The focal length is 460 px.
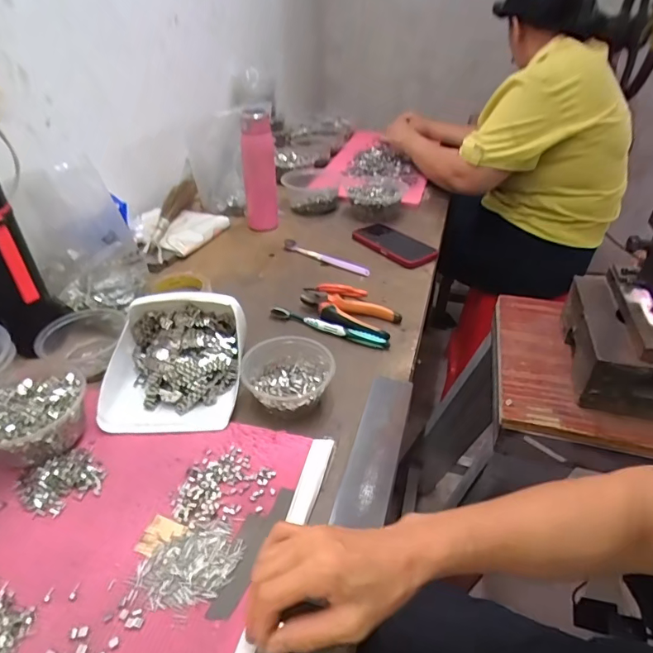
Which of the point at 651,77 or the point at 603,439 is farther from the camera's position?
the point at 651,77

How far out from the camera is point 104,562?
39.1 centimetres

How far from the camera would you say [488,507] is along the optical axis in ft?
1.23

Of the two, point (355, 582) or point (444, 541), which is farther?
point (444, 541)

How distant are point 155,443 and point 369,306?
1.148 ft

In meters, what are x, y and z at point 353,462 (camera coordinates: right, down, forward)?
(0.028, 0.140, 0.476)

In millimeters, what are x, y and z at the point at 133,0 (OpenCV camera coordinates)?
(-376, -636, 901)

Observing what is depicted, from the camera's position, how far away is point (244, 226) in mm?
957

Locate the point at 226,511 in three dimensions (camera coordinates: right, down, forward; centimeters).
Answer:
(-9.3, 17.0, 42.6)

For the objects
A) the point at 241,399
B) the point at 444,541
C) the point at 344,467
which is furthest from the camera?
the point at 241,399

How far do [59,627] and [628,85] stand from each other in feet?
5.71

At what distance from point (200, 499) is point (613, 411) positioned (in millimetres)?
503

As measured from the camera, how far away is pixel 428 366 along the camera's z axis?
5.482 feet

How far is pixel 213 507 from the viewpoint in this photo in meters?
0.43

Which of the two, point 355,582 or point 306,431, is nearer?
point 355,582

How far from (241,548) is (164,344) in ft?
0.88

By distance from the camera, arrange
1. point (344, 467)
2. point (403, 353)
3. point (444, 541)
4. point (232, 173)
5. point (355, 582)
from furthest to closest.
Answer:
point (232, 173) > point (403, 353) > point (344, 467) > point (444, 541) > point (355, 582)

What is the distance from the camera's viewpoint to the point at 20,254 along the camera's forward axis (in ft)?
1.78

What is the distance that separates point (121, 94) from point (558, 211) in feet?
3.23

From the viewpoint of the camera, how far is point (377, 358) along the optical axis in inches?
24.45

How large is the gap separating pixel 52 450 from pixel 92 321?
24.0cm

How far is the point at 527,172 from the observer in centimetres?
102.9

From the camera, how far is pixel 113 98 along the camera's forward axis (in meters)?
0.94
